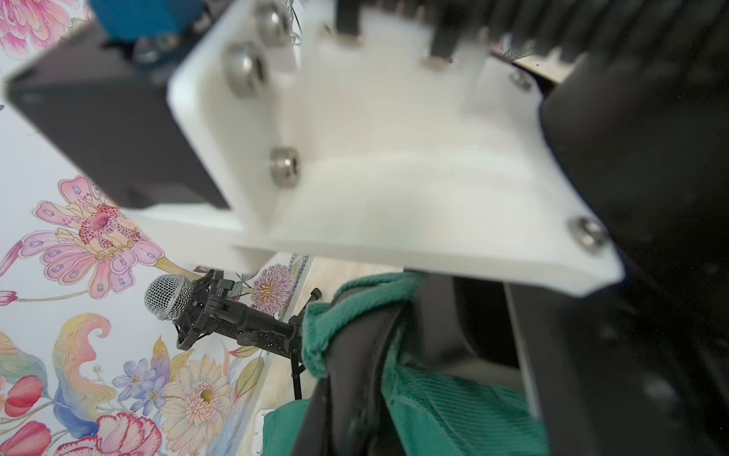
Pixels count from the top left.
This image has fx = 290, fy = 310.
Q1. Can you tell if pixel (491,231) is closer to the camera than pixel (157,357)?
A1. yes

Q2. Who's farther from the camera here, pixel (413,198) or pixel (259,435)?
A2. pixel (259,435)

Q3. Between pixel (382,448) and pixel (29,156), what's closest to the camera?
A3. pixel (382,448)

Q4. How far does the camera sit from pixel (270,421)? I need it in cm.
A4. 36.2

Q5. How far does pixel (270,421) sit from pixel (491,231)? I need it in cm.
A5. 40.6

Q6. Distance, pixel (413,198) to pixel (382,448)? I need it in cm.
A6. 5.3

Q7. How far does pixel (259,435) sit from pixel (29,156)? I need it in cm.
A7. 42.6

